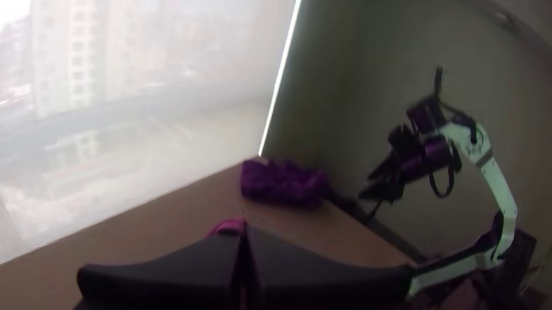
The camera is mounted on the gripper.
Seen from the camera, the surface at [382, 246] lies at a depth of 72.6 cm.
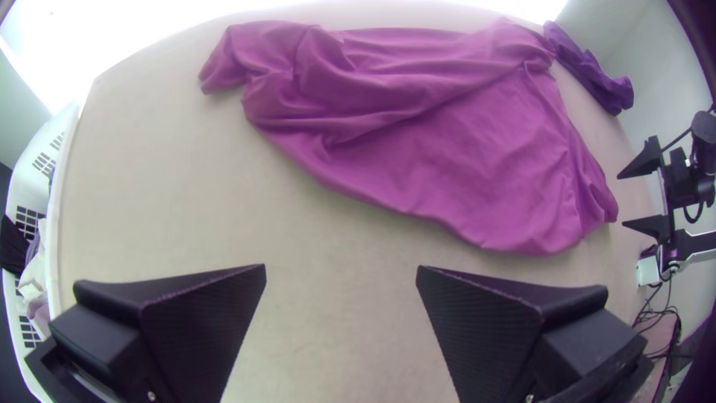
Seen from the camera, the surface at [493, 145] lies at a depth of 25.7 cm.
